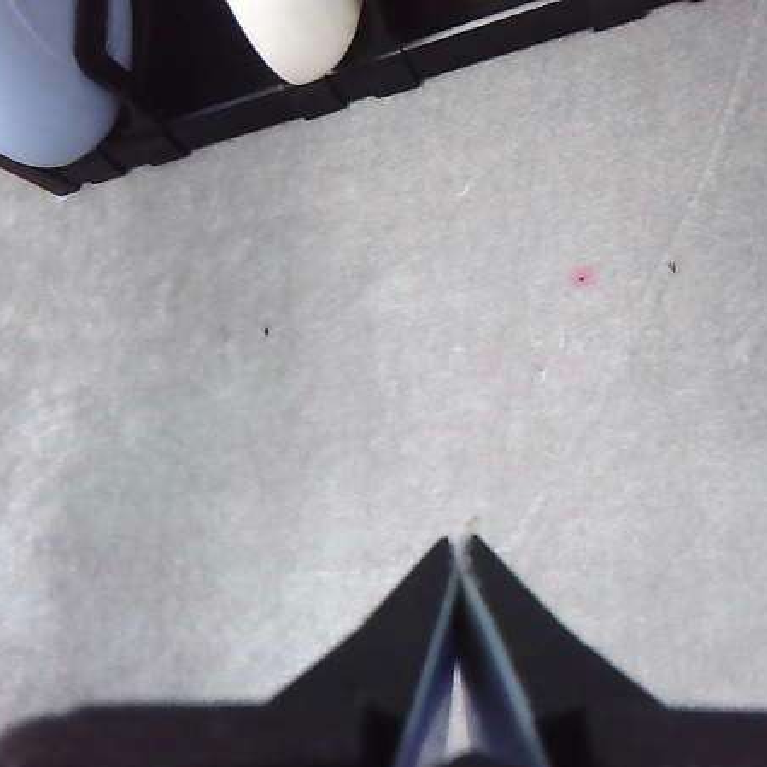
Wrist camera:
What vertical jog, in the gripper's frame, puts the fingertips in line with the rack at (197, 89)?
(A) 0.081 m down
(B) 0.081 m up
B
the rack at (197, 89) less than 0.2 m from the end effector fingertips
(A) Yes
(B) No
B
